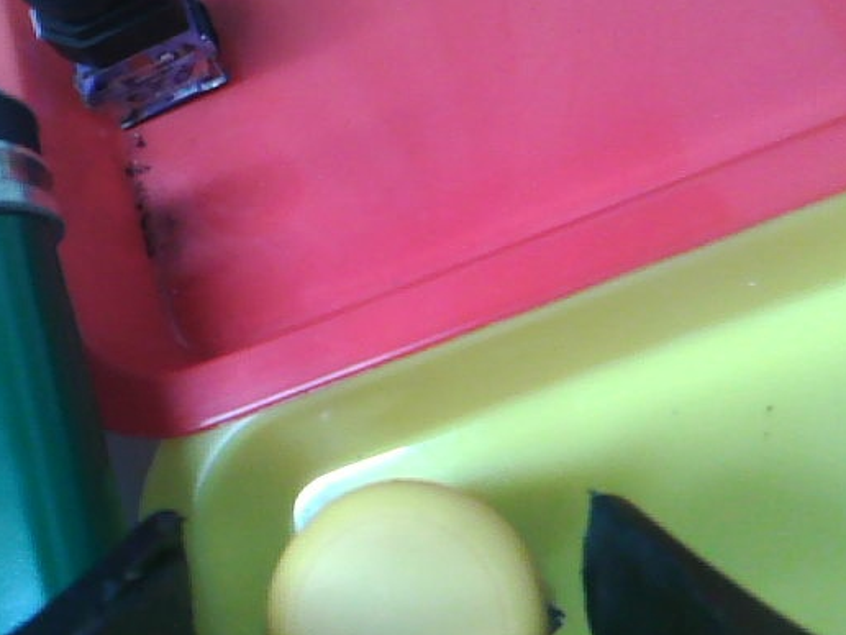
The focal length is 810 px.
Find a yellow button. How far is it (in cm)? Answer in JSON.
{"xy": [410, 617], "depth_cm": 10.7}
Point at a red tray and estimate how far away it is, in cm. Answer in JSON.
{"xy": [515, 153], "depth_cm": 20.7}
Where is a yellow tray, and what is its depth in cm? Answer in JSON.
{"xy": [712, 463], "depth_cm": 18.0}
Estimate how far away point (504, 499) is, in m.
0.184
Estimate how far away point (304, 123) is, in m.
0.219
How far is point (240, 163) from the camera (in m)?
0.219
